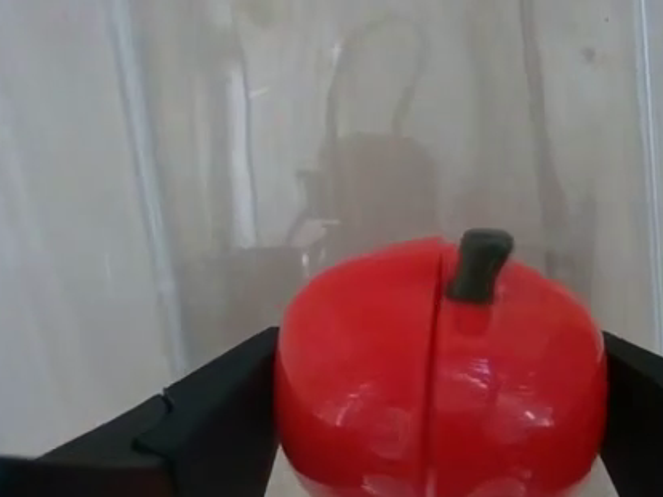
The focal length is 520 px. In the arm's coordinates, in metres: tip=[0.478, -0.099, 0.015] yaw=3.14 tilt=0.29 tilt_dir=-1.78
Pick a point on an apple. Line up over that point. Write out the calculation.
Apple: at (437, 391)
Where the gripper would land: (438, 355)
Gap right in the picture ≈ -0.006 m
Gap up in the picture ≈ 0.003 m
Picture right, in the arm's axes = (cos(yaw), sin(yaw)) = (cos(3.14), sin(3.14)) = (-1.000, 0.002)
Picture up, in the arm's axes = (-sin(yaw), cos(yaw)) = (-0.002, -1.000)
Move = gap right × picture right + gap up × picture up = -0.006 × (-1.000, 0.002) + 0.003 × (-0.002, -1.000) = (0.006, -0.003) m
Target = tip + move = (0.478, -0.099) + (0.006, -0.003) = (0.484, -0.102) m
Length of the move = √(0.006² + (-0.003)²) = 0.007 m
Lined up before moving (within 0.02 m)? 0.007 < 0.02, so yes
